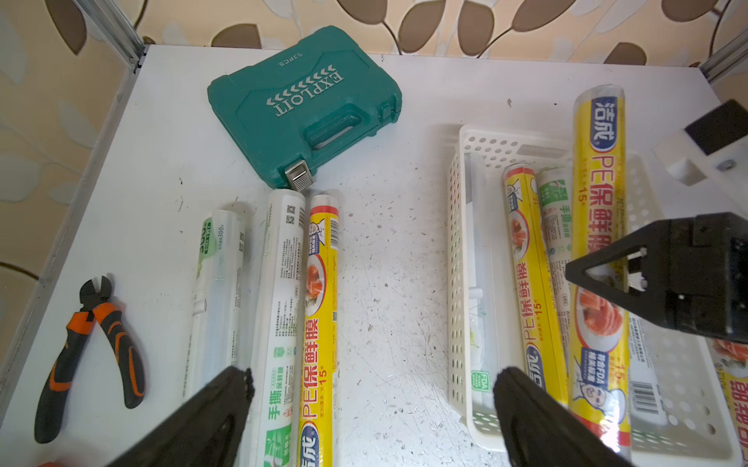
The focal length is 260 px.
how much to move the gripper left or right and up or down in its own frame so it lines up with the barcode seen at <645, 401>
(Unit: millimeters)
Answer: 291 right; 188 down
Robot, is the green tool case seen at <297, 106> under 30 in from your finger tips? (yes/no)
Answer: yes
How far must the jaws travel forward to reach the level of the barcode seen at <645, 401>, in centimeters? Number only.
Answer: 10.9
